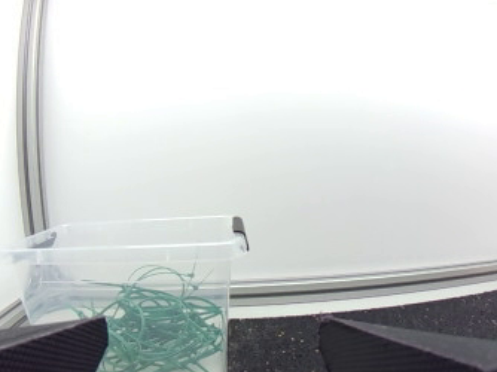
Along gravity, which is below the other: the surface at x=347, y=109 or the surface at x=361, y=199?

surface at x=361, y=199

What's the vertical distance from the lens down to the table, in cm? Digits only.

24.2

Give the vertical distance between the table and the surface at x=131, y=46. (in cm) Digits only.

49.4

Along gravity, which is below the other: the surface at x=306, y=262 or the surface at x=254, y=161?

surface at x=306, y=262

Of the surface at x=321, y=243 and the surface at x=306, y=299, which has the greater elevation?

surface at x=321, y=243

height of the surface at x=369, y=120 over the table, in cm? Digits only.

33.0

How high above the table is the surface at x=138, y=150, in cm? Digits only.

28.7

